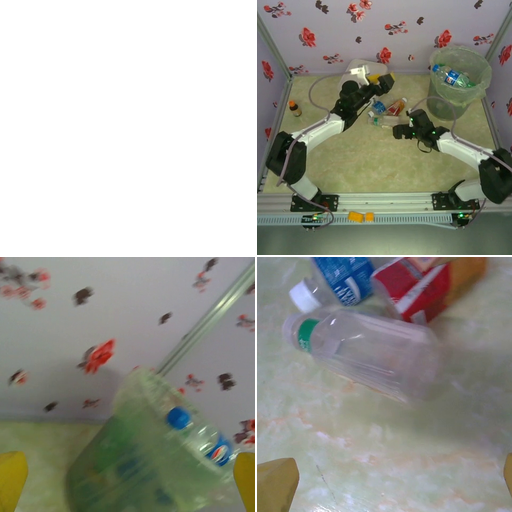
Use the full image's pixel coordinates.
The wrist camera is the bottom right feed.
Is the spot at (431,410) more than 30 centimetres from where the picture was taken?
nope
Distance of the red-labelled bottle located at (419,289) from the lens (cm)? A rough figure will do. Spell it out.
sixteen centimetres
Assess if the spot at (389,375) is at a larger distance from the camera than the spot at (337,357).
nope
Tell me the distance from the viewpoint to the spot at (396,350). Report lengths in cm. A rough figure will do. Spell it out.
fifteen centimetres
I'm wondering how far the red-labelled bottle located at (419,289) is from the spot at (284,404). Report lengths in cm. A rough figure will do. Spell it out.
nineteen centimetres
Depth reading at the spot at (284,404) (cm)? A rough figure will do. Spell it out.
twenty-four centimetres
